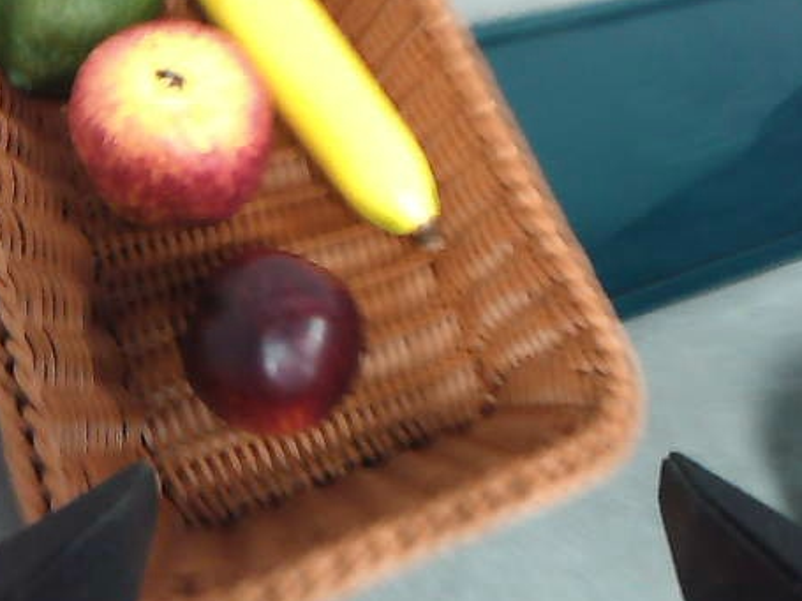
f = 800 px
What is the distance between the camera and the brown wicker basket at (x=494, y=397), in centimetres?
Estimated at 32.0 centimetres.

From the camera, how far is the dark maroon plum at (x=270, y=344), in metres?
That's 0.247 metres.

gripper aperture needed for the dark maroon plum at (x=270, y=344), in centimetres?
5.4 centimetres

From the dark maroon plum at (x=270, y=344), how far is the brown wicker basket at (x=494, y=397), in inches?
The distance is about 4.3 inches.

